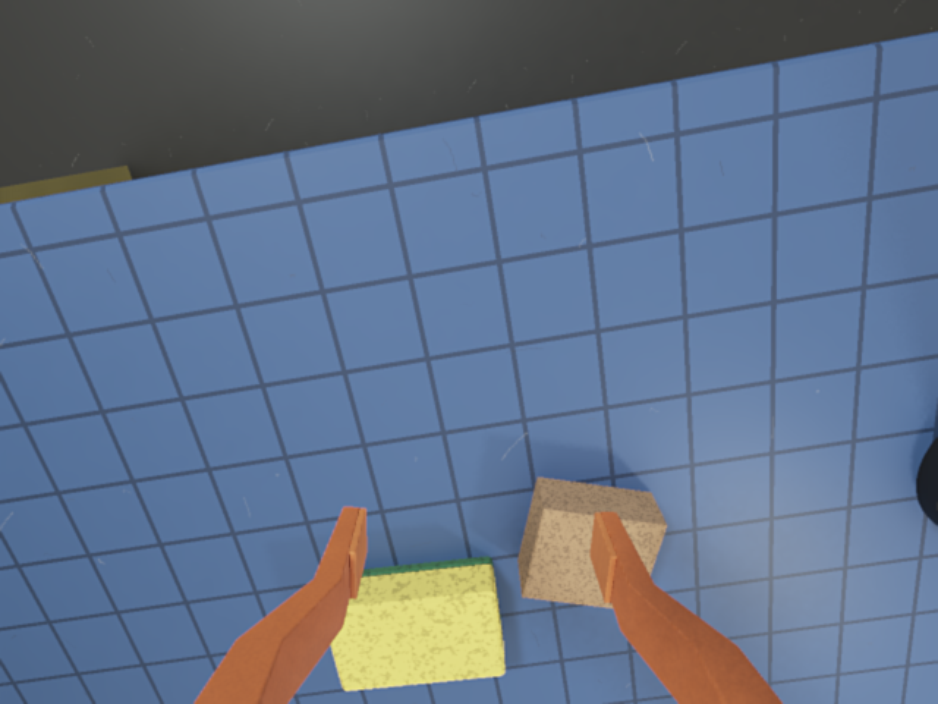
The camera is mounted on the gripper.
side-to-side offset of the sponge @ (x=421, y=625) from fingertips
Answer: My estimate is 0.03 m to the left.
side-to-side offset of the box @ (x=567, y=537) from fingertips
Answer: My estimate is 0.05 m to the right.
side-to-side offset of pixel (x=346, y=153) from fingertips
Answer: My estimate is 0.06 m to the left.
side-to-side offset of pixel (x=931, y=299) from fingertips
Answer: My estimate is 0.23 m to the right.
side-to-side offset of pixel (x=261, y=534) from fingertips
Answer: My estimate is 0.12 m to the left.
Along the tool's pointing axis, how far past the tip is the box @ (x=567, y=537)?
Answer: About 0.12 m, forward only.
